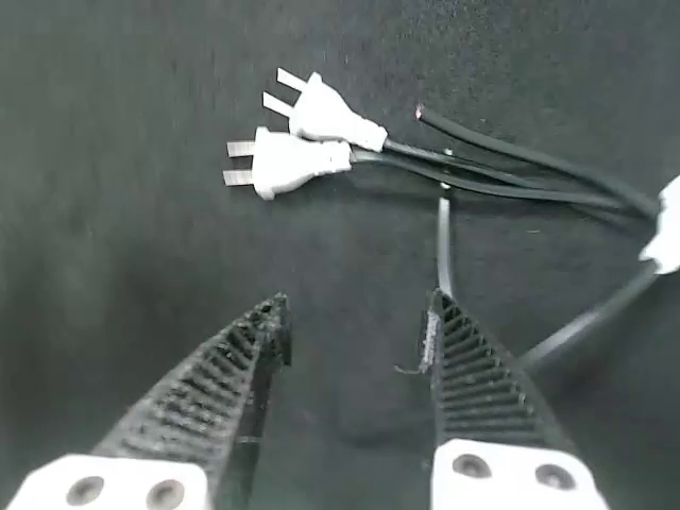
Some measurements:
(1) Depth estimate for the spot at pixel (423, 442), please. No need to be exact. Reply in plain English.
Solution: Along the camera's viewing axis, the spot at pixel (423, 442) is 18 centimeters out.
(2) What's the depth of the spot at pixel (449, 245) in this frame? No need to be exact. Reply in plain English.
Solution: In this image, the depth of the spot at pixel (449, 245) is roughly 20 centimeters.
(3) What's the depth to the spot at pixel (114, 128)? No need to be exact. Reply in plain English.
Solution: The spot at pixel (114, 128) appears at a camera distance of 22 centimeters.
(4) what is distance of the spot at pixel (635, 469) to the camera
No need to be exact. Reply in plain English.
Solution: The distance between the lens and the spot at pixel (635, 469) is 17 centimeters.
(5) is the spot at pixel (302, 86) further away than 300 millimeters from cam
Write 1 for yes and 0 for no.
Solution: 0
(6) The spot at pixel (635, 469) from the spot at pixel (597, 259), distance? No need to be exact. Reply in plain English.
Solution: The distance of the spot at pixel (635, 469) from the spot at pixel (597, 259) is about 8 centimeters.
